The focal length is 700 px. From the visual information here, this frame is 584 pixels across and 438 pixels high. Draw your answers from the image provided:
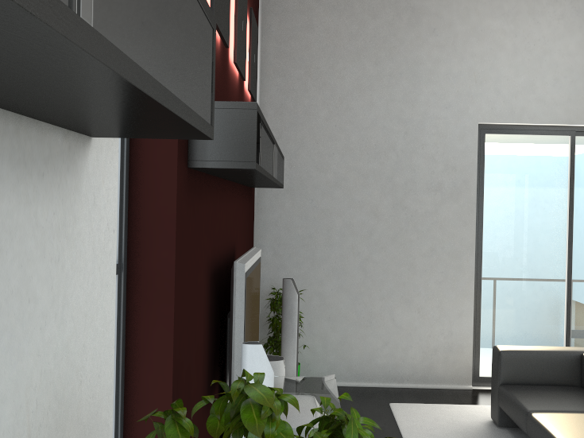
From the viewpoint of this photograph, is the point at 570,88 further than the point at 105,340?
Yes

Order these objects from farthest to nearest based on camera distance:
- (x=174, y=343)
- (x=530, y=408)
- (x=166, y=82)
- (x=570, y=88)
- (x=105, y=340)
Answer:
1. (x=570, y=88)
2. (x=530, y=408)
3. (x=174, y=343)
4. (x=105, y=340)
5. (x=166, y=82)

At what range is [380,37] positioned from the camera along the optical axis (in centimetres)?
711

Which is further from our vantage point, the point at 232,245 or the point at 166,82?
the point at 232,245

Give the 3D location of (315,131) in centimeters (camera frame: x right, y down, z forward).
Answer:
(23, -89, 714)

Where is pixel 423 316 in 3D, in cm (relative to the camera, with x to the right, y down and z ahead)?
(133, 99, 715)

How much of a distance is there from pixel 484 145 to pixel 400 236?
4.18ft

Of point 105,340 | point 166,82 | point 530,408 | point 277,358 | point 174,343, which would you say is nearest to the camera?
point 166,82

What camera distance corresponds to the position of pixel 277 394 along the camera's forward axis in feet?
4.32

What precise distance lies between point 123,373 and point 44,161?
166 centimetres

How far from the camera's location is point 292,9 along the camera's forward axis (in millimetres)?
7123

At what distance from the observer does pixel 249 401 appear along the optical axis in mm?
1275

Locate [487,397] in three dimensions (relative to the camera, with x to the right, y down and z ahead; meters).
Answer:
(1.89, 1.73, 6.82)

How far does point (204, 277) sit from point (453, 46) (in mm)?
4429

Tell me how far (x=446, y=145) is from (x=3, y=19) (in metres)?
6.76

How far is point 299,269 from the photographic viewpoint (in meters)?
7.17

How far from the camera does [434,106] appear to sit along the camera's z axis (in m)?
7.11

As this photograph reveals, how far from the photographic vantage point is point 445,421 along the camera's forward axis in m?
6.00

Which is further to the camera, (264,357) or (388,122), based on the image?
(388,122)

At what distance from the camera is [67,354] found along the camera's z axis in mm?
1629

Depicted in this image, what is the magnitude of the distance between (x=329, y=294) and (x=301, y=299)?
11.3 inches

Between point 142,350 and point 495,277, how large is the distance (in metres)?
5.08

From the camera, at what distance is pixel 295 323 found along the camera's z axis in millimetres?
6256
